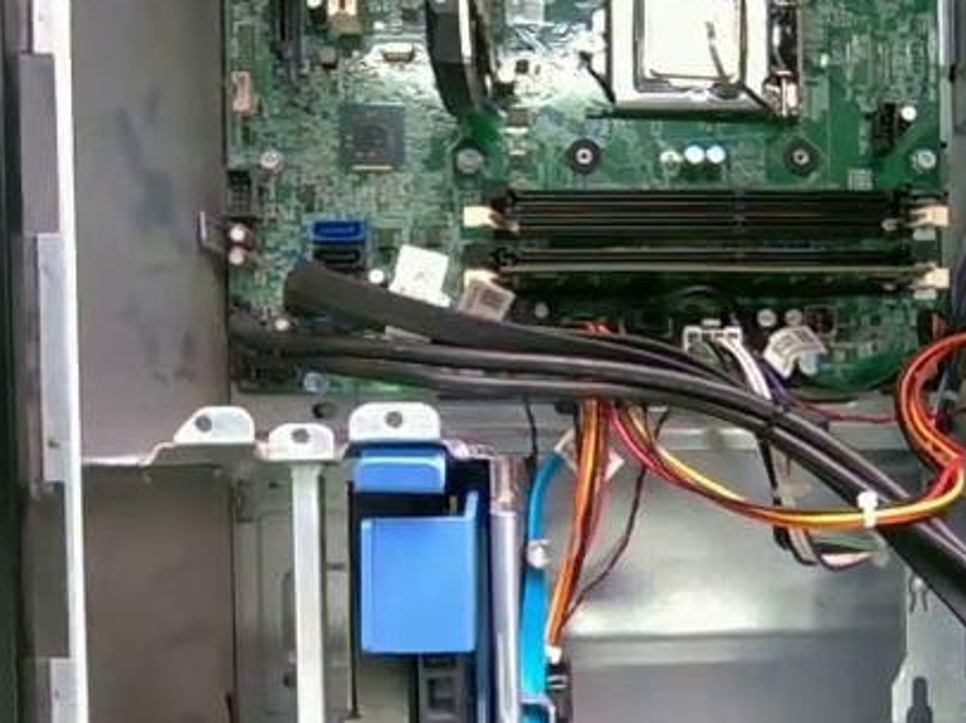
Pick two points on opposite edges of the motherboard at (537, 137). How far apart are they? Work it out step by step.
Physical size ≈ 24.6 cm
Opposite edges: (229, 137), (941, 137)
Size in pixels = 941 - 229 = 712 px
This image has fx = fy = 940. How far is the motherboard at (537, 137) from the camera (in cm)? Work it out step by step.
Depth = focal length · physical size / size in pixels = 940 · 24.6 / 712 = 32.5 cm
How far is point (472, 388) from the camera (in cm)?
25.2
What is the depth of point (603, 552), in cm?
34.3
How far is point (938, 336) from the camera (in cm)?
32.0
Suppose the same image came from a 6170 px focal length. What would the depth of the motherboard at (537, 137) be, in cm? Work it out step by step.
Depth = focal length · physical size / size in pixels = 6170 · 24.6 / 712 = 213.2 cm
